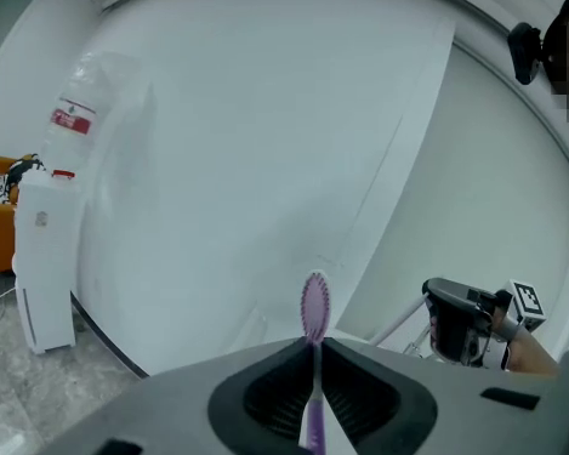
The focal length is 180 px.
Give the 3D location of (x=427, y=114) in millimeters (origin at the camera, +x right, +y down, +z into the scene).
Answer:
(469, -409, 468)

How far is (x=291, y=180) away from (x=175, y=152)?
0.458 m

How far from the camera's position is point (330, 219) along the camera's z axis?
1.705 ft

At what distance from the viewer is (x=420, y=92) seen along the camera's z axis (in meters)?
0.474

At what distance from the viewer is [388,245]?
2.046ft

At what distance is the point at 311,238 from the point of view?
1.734 ft

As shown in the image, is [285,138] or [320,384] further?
[285,138]

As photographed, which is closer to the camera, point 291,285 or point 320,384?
point 320,384

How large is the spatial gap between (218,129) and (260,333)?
0.653m

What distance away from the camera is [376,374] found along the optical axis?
2.06 inches

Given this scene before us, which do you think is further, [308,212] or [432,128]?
[432,128]

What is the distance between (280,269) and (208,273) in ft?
0.823

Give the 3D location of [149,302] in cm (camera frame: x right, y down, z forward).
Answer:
(-56.3, 28.9, 64.7)

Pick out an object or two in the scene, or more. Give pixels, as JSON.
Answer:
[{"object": "purple toothbrush", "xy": [316, 303]}]

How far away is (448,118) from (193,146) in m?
1.078

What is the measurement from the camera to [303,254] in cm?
53.1

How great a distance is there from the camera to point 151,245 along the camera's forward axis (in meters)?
0.644

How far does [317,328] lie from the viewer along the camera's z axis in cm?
8.9
